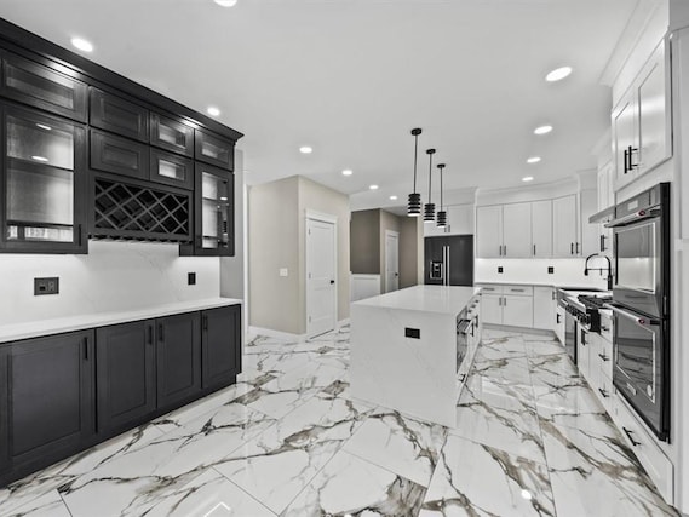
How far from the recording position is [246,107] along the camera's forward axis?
108 inches

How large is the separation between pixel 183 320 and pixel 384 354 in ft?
5.67

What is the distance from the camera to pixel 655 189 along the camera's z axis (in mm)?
1602

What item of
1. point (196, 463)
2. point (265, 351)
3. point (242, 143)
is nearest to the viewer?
point (196, 463)

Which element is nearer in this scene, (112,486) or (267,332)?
(112,486)

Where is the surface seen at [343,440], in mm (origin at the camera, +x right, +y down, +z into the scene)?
(-15, 1285, 2145)

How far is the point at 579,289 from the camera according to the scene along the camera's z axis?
442 centimetres

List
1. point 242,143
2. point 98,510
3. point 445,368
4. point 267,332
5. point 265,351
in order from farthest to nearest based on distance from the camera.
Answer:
point 267,332, point 265,351, point 242,143, point 445,368, point 98,510

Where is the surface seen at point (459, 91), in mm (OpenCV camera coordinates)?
(941, -1379, 2541)

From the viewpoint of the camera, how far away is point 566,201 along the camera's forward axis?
5.21m

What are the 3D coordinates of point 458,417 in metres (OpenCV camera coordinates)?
(0.91, 1.28, 2.48)

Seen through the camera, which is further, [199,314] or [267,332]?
[267,332]

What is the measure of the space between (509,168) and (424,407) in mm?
3869

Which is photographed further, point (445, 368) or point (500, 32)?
point (445, 368)

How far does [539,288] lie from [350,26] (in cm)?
511

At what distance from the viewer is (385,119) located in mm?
3035

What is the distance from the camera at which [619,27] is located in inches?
73.8

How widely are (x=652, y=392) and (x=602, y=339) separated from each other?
1.02 m

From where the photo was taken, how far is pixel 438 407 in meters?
2.37

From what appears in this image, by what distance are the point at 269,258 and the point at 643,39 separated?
455 centimetres

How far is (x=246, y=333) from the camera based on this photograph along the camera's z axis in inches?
203

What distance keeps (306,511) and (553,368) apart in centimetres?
340

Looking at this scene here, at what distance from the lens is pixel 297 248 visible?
4.68 metres
